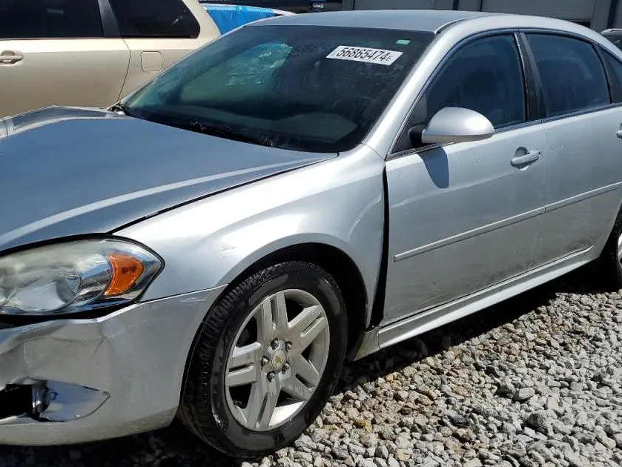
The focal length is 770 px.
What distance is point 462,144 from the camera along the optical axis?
3.21 metres

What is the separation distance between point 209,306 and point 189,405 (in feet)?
1.13

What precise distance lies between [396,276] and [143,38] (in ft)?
13.8

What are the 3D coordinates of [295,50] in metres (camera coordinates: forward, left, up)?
(3.50, 0.07, 0.84)

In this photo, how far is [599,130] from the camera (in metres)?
4.02

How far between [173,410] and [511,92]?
2.18 m

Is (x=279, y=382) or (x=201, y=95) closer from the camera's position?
(x=279, y=382)

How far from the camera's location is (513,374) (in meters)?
3.60

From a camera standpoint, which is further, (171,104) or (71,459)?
(171,104)

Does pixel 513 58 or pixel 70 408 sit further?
pixel 513 58

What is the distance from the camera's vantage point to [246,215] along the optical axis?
241 cm

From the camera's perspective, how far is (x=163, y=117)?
3273 mm

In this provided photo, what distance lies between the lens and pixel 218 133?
3019 mm

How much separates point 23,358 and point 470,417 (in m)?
1.85

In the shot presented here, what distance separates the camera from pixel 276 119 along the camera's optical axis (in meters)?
3.08

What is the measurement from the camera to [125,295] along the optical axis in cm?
216

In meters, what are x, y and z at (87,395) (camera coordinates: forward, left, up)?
(2.18, 0.65, -0.47)

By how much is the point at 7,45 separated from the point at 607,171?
423cm

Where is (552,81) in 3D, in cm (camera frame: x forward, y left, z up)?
(384, -117, 74)

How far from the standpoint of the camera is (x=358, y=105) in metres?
3.02

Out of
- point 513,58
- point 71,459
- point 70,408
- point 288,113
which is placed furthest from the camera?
point 513,58

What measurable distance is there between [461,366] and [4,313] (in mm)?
2212

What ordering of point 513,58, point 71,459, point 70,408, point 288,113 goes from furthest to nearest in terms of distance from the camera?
1. point 513,58
2. point 288,113
3. point 71,459
4. point 70,408
